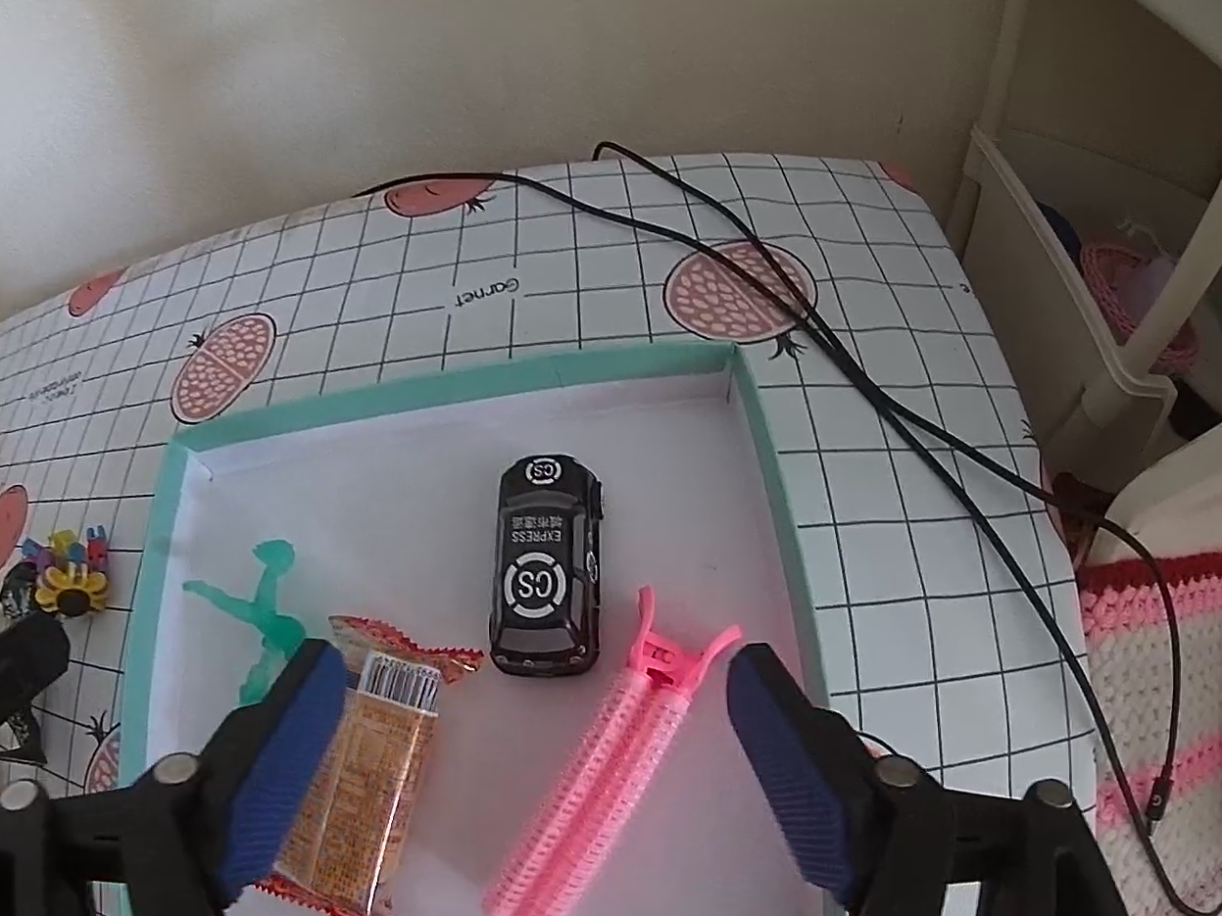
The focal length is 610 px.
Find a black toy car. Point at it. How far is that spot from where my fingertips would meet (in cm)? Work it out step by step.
Where the fingertips would meet: at (535, 649), depth ~ 12.9 cm
Black toy car: at (549, 498), depth ~ 18.4 cm
Forward = object depth - fingertip depth = 18.4 - 12.9 = 5.5 cm
Right of the fingertips ~ 0.5 cm
Down from the fingertips ~ -3.2 cm
Straight-line distance = sqrt(forward**2 + right**2 + down**2) = sqrt(5.5**2 + 0.5**2 + (-3.2)**2) = 6.4 cm
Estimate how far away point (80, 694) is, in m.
0.206
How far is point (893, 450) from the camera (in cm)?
19.1
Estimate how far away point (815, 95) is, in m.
0.285
